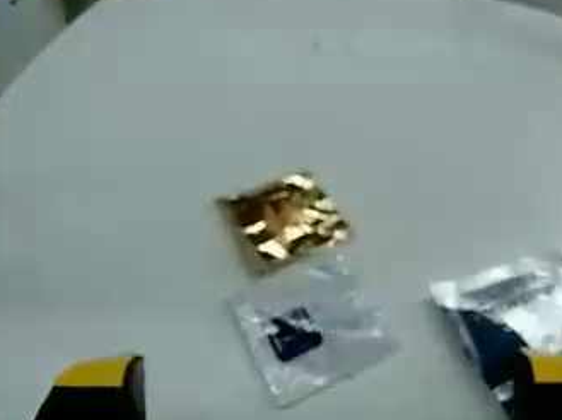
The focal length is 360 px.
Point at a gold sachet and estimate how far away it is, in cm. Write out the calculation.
Location: (282, 219)
Edges: (235, 238), (330, 200)
Apparent size = √((330 - 235)² + (238 - 200)²) = 102 px
Real size ≈ 6.2 cm
Depth = focal length · real size / apparent size = 360 · 6.2 / 102 = 21.9 cm
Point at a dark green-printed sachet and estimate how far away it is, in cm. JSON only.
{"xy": [538, 313], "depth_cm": 16.6}
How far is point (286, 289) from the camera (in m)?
0.178
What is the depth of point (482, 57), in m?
0.448
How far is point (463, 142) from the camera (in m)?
0.282
